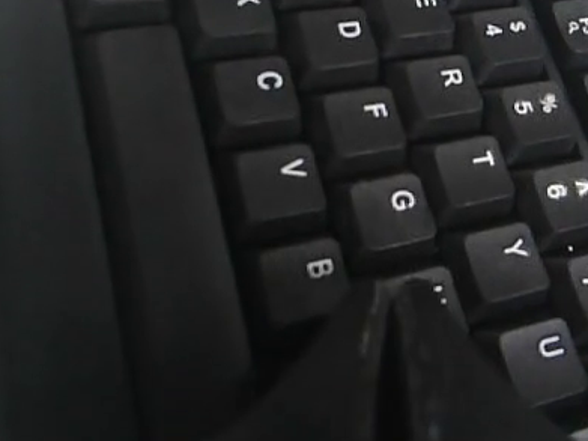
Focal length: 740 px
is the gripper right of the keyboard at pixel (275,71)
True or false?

True.

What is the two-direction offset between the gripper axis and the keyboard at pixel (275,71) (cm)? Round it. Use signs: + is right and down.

-2, -4

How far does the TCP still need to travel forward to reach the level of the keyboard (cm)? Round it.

4

